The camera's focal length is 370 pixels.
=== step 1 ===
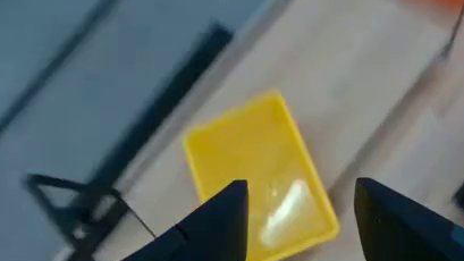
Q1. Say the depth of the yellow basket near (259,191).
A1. Roughly 38.1 cm from the viewpoint.

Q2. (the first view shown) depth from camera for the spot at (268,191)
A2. I'd estimate 37.7 cm.

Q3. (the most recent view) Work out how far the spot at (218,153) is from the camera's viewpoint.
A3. I'd estimate 40.1 cm.

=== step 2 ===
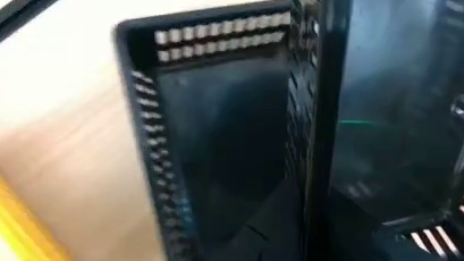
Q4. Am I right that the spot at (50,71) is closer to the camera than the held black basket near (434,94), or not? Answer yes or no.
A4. No.

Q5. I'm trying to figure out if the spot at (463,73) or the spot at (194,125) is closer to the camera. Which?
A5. Should be the spot at (463,73).

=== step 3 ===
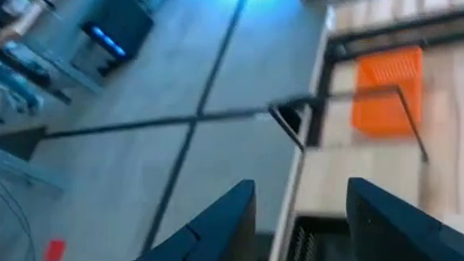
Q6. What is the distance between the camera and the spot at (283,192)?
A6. Roughly 172.7 cm.

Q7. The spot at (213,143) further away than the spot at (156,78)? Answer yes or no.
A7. No.

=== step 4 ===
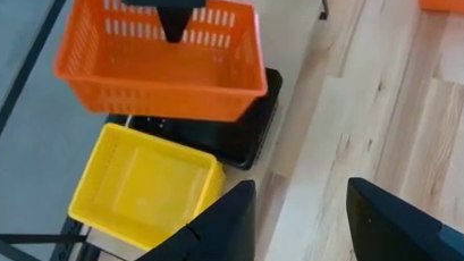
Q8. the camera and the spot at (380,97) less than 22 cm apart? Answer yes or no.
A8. No.

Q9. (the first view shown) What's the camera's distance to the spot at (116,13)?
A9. It's about 187.8 cm away.

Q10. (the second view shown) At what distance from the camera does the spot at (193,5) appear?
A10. 23.6 cm.

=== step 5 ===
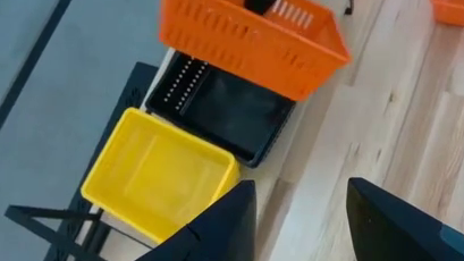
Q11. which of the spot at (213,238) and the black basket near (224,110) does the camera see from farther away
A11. I think the black basket near (224,110).

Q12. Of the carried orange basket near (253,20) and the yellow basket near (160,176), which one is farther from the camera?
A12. The more distant is the yellow basket.

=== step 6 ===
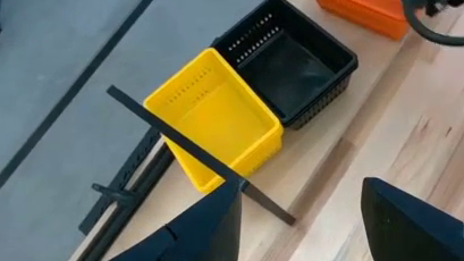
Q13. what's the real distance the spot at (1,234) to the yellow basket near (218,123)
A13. roughly 173.2 cm

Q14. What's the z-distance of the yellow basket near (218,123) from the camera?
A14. Approximately 49.2 cm.

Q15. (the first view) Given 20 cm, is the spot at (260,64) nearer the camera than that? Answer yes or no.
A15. No.

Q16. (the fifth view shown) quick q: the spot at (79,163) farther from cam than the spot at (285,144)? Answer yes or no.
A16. Yes.

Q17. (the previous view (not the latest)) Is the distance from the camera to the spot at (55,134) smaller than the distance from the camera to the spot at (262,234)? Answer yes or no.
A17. No.

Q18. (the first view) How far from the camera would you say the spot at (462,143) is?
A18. I'd say 39.6 cm.

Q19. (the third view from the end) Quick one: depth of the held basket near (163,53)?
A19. Its depth is about 37.0 cm.

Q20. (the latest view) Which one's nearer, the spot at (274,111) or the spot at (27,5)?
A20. The spot at (274,111).

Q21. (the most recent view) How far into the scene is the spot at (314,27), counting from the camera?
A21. Roughly 45.9 cm.

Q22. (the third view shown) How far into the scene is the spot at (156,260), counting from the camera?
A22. Estimated at 6.3 cm.

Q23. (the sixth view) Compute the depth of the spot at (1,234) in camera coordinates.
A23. 178.7 cm.

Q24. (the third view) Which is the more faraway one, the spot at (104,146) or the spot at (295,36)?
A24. That would be the spot at (104,146).

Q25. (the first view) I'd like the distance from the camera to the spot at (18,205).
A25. 169.7 cm from the camera.

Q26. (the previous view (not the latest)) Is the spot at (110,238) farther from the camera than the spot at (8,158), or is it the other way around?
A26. It's the spot at (8,158).

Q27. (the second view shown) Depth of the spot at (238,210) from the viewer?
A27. I'd say 22.6 cm.

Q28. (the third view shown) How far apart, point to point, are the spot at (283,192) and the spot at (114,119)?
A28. Straight line: 185.1 cm.

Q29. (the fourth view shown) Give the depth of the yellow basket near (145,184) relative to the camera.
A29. The yellow basket near (145,184) sits about 46.6 cm away.

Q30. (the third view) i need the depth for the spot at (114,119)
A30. I'd say 309.5 cm.

